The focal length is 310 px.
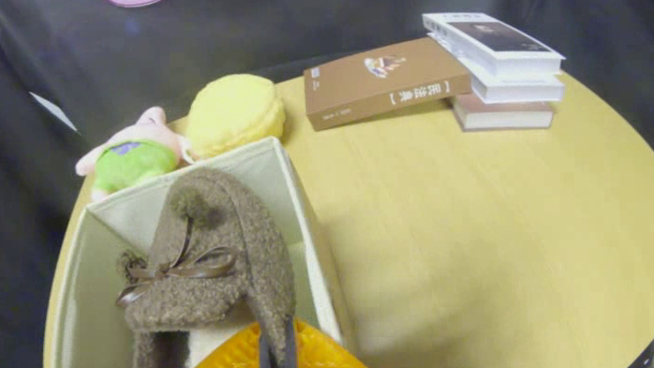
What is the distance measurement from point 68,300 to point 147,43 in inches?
27.41

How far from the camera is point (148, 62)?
619 mm

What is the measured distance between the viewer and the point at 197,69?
26.70 inches

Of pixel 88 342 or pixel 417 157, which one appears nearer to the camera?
pixel 88 342

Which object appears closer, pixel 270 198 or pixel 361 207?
pixel 270 198

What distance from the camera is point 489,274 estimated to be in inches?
11.08

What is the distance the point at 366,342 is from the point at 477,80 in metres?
0.427

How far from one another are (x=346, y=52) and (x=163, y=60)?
46.1cm

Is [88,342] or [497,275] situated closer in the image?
[88,342]

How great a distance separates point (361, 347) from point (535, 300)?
0.646 feet

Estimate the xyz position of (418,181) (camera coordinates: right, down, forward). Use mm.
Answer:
(117, -6, 381)

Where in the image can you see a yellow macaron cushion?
(234, 115)

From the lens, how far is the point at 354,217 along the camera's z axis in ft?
1.181

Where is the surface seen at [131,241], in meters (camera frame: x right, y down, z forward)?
(-0.199, 0.065, 0.264)

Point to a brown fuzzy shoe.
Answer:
(210, 271)

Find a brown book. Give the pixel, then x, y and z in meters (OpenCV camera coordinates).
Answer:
[382,81], at (0.091, -0.183, 0.453)

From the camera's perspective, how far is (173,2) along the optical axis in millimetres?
524

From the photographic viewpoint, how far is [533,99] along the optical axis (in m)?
0.390

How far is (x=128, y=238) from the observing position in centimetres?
26.1

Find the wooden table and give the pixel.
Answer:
(498, 251)

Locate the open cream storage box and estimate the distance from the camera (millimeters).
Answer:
(88, 327), 164 millimeters

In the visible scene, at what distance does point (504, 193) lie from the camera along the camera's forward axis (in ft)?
1.131
